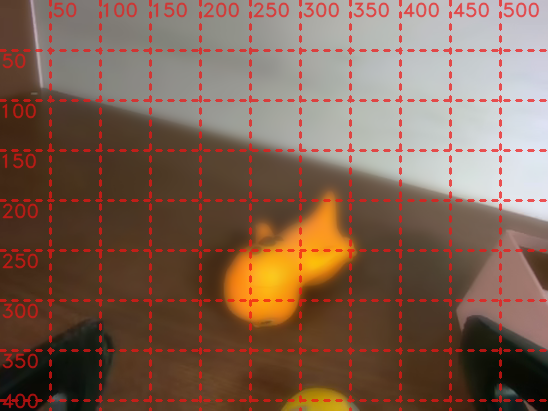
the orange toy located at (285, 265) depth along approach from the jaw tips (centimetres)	16.9
